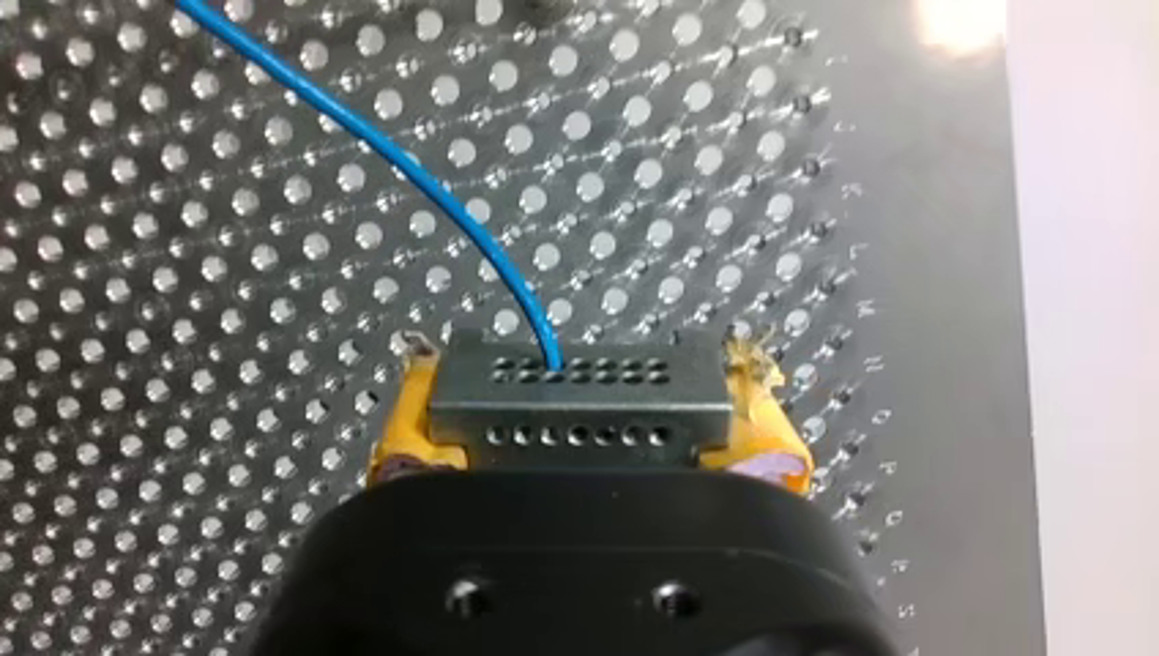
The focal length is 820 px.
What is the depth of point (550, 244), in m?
0.285
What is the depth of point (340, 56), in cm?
27.3
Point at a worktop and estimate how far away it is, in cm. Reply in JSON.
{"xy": [206, 411], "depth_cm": 32.0}
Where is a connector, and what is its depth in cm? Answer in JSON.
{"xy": [575, 416], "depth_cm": 11.7}
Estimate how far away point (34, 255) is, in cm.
30.7
